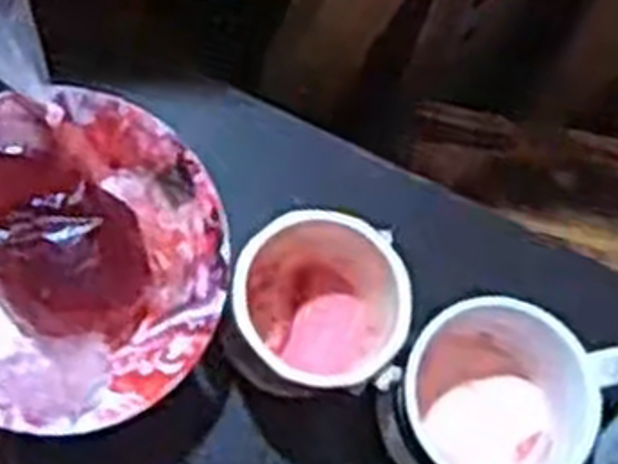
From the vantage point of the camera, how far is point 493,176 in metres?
0.82

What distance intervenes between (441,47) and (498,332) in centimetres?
37.5

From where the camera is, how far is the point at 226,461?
63.4 cm

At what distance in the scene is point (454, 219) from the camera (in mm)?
703

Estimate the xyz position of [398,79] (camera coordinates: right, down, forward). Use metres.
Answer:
(0.065, -0.113, 1.005)

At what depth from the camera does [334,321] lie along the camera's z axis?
642 millimetres

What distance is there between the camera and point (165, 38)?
0.92m

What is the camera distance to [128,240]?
601 millimetres

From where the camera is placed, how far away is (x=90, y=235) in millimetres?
593

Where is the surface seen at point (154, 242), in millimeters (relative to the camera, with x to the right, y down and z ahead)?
(-72, 5, 622)

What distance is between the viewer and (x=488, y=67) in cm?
100.5

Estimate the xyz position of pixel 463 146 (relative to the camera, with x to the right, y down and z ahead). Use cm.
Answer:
(9.0, -5.1, 81.2)

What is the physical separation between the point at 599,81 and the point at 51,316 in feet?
1.82

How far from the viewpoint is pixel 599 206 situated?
2.804 feet
